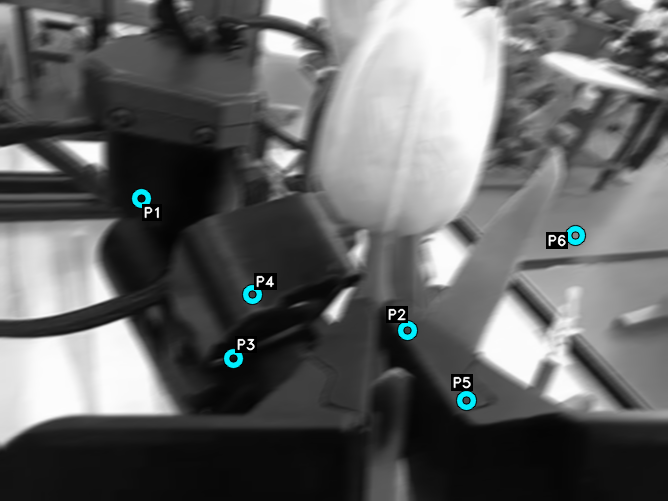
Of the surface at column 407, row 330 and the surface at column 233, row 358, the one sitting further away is the surface at column 233, row 358.
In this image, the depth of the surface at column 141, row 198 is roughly 173 millimeters.
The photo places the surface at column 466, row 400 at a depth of 61 millimeters.
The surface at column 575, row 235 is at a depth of 2788 millimeters.
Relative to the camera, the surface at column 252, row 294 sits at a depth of 120 millimeters.
